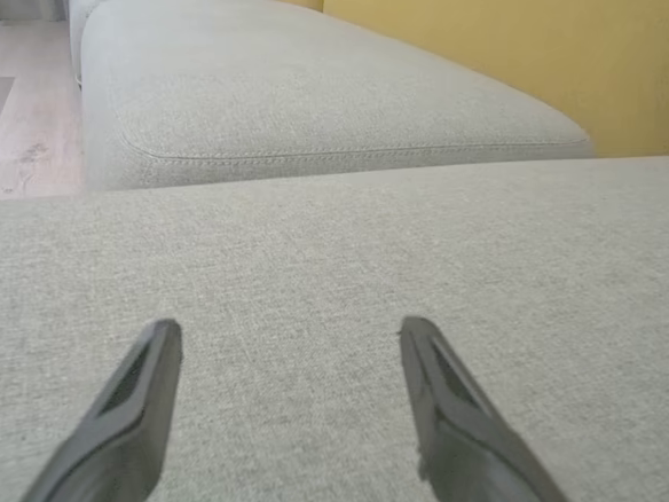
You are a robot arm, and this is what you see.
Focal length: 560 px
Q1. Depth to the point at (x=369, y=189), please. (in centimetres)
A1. 33.7 cm

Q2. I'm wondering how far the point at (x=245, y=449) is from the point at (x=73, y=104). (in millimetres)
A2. 1845 mm

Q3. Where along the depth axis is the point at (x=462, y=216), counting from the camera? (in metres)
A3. 0.299 m

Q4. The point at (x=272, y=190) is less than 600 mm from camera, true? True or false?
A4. true

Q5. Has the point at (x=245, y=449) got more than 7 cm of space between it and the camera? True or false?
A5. true

